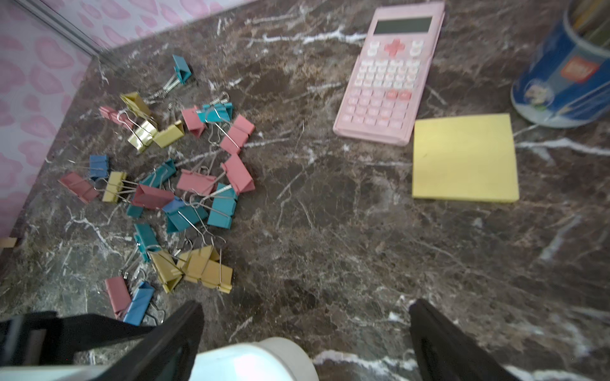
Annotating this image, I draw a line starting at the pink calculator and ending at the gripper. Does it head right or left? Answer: Left
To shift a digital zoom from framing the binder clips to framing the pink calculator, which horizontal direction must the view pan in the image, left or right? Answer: Right
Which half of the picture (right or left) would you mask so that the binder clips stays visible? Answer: Right
